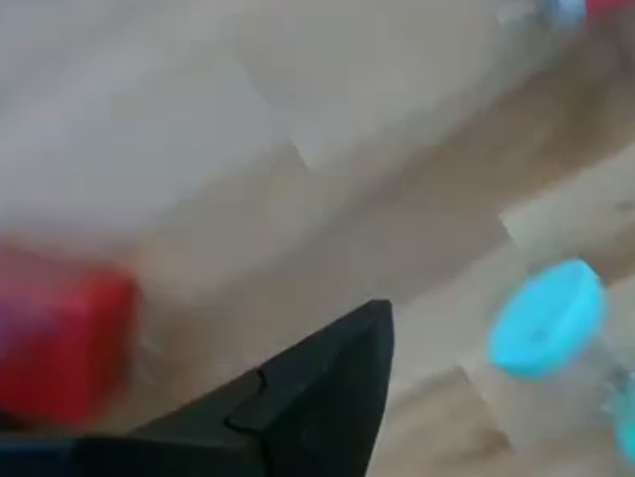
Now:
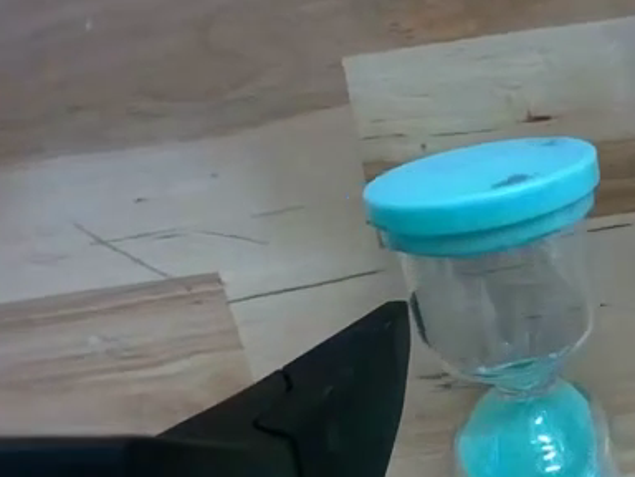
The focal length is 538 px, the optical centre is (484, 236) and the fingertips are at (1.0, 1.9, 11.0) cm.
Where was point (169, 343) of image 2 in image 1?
[441, 416]
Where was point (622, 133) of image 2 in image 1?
out of view
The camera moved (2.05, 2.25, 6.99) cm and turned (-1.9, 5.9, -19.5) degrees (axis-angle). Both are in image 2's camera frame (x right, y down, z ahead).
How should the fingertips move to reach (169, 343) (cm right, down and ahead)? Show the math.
Match in image 1: (441, 416)
Lens distortion: small
Without the rotation = (441, 416) rotated by (1.9, -5.9, 19.5) degrees = (331, 366)
Disparity in x = 331 − 169 = 162 px
Pixels from centre = 331 − 484 = -153 px
Depth = (focal length × move right − pixels from centre × move ahead) / disparity = (538 × 2.05 − (-153) × 6.99) / 162 = (1102.9 − (-1069.47)) / 162 = 2172.37 / 162 = 13.4 cm
Right of the camera = (x − centre x) × depth / focal length = (169 − 484) × 13.4 / 538 = -7.8 cm
Down from the camera = (y − centre y) × depth / focal length = (343 − 236) × 13.4 / 538 = 2.7 cm
From the fingertips = (right, down, depth) − fingertips = (-7.8, 2.7, 13.4) − (1.0, 1.9, 11.0) = (-8.8, 0.8, 2.4) cm
Between the fingers? no
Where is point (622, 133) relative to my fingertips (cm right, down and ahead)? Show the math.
Match in image 1: out of view, so can't triangulate
Depth ≈ 11.7 cm
Right of the camera = (x − centre x) × depth / focal length = (622 − 484) × 11.7 / 538 = 3.0 cm
Down from the camera = (y − centre y) × depth / focal length = (133 − 236) × 11.7 / 538 = -2.2 cm
From the fingertips = (right, down, depth) − fingertips = (3.0, -2.2, 11.7) − (1.0, 1.9, 11.0) = (2.0, -4.1, 0.7) cm
Between the fingers? no
